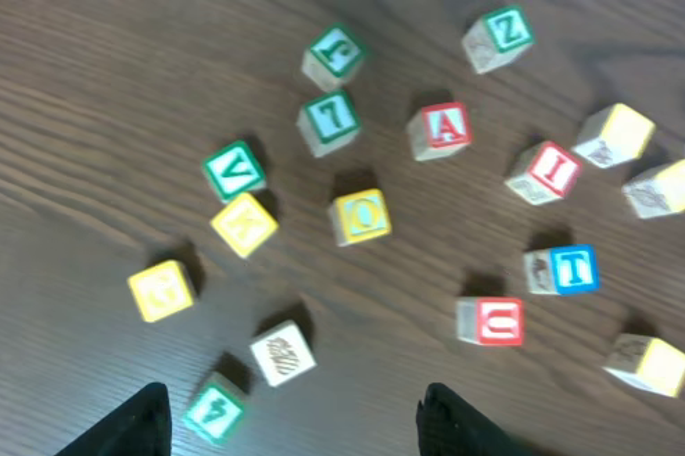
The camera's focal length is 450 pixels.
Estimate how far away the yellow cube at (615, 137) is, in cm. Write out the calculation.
True size ≈ 4.4 cm
Edge pixels: (585, 120), (641, 153)
Apparent size = √((641 - 585)² + (153 - 120)²) = 65 px
Depth = focal length · true size / apparent size = 450 · 4.4 / 65 = 30.5 cm
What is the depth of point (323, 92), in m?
0.323
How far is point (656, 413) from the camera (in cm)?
32.6
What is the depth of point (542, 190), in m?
0.305
